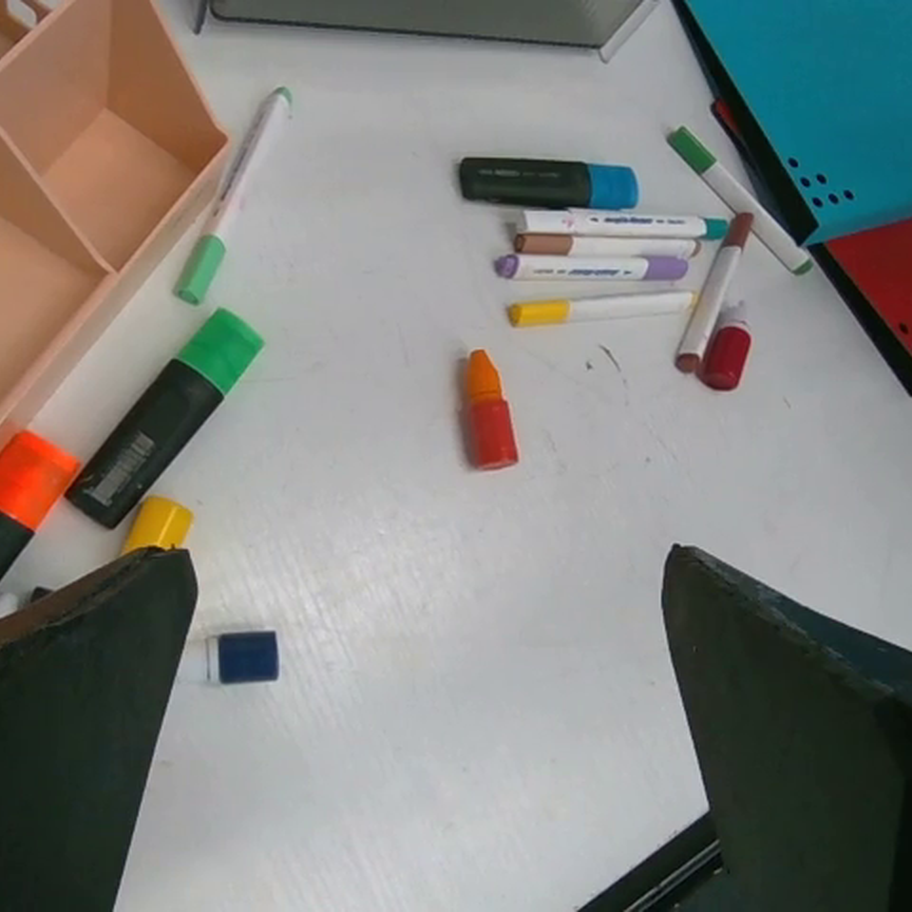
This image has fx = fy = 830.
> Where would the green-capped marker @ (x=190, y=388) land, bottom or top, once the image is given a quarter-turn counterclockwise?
bottom
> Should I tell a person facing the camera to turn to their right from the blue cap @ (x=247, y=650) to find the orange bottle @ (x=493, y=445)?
no
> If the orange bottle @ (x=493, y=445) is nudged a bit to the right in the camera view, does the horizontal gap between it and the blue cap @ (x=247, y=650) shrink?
no
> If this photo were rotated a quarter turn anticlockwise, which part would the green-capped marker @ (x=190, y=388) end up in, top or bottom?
bottom
